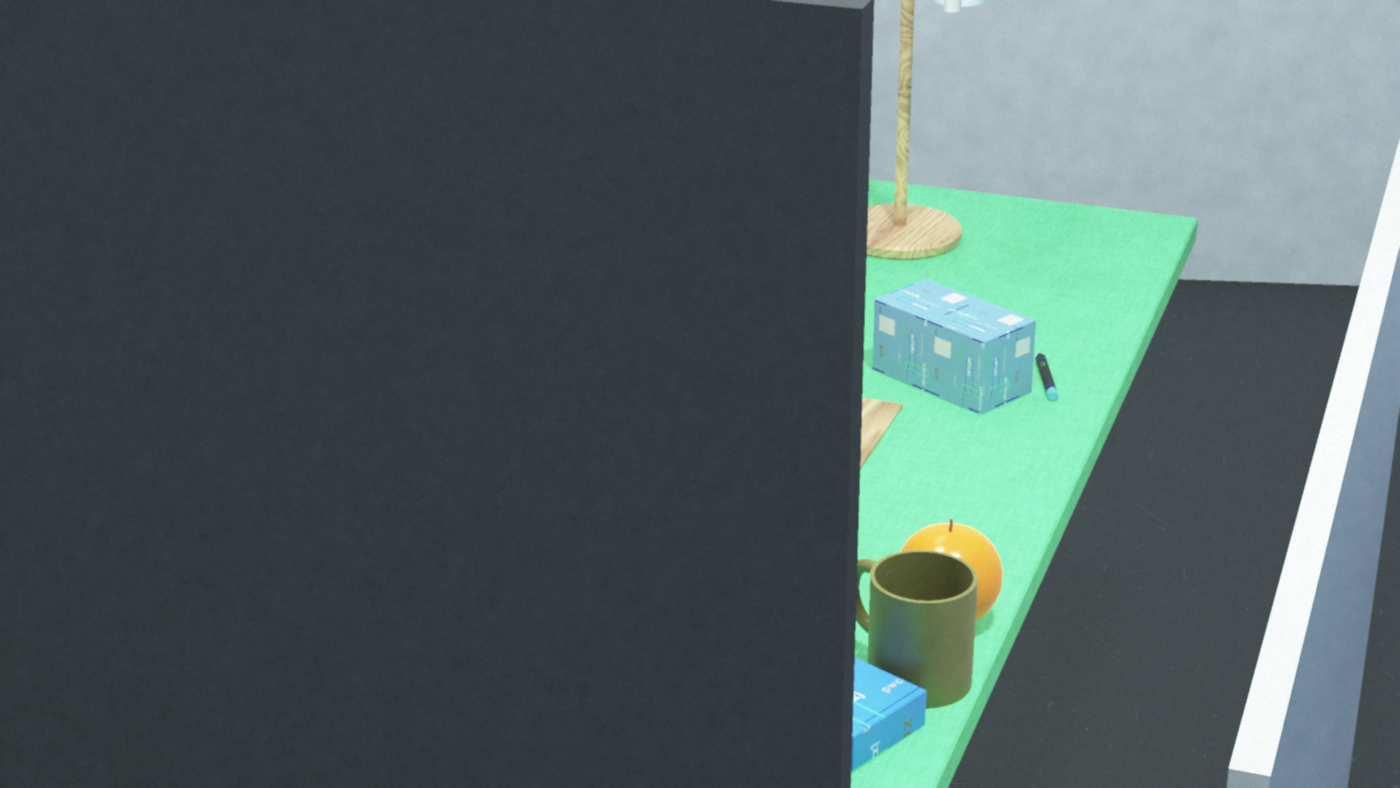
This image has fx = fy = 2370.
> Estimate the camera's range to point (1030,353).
6.7 feet.
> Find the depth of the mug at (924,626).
5.2 feet.
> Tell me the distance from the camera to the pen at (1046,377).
6.8 feet.
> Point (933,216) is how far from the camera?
7.9 feet.
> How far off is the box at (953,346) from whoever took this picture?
6.6 feet.
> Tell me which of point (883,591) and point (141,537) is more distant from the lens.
Point (883,591).
